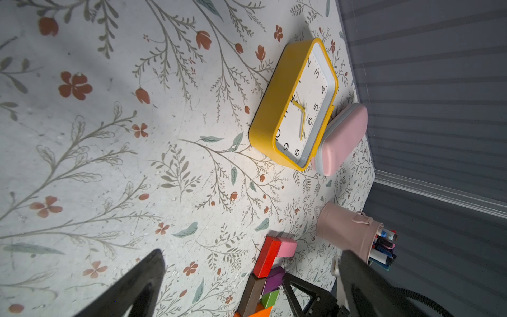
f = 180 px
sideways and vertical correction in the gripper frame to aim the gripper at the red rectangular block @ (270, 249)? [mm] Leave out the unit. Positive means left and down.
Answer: [-28, 166]
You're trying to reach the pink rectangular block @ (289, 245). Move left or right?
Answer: right
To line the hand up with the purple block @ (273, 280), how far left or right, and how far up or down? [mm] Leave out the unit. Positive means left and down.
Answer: [-37, 238]
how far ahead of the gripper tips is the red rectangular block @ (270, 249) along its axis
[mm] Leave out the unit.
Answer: 134
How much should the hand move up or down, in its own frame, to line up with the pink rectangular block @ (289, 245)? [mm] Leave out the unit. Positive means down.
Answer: 193
